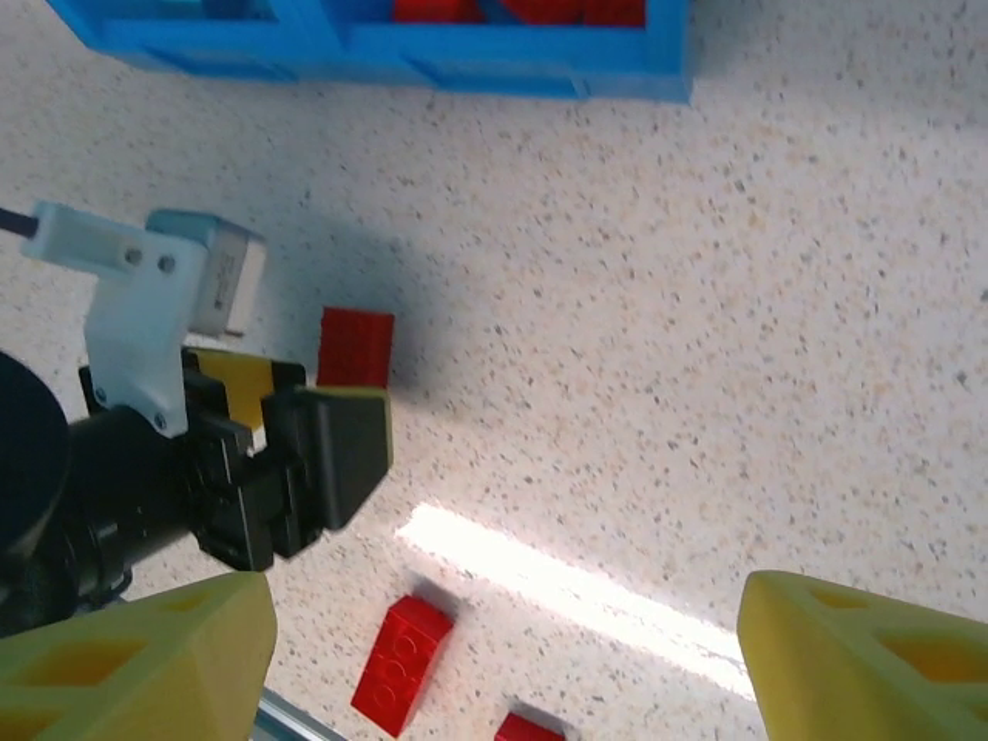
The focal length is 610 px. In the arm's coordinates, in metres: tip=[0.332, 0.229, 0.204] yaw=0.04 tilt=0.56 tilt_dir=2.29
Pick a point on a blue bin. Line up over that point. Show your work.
Blue bin: at (463, 70)
Going straight down, the gripper lands at: (660, 438)
Error right in the image ≈ -0.074 m
Error up in the image ≈ 0.157 m
Image right, in the arm's axes = (cos(yaw), sin(yaw)) = (cos(0.04), sin(0.04)) = (0.999, 0.040)
Image up, in the arm's axes = (-sin(yaw), cos(yaw)) = (-0.040, 0.999)
Move = error right × image right + error up × image up = -0.074 × (0.999, 0.040) + 0.157 × (-0.040, 0.999) = (-0.080, 0.154) m
New position = tip + move = (0.332, 0.229) + (-0.080, 0.154) = (0.252, 0.383) m
Distance to move = √((-0.080)² + 0.154²) = 0.174 m
Lined up already (within 0.02 m)? 0.174 ≥ 0.02, so no
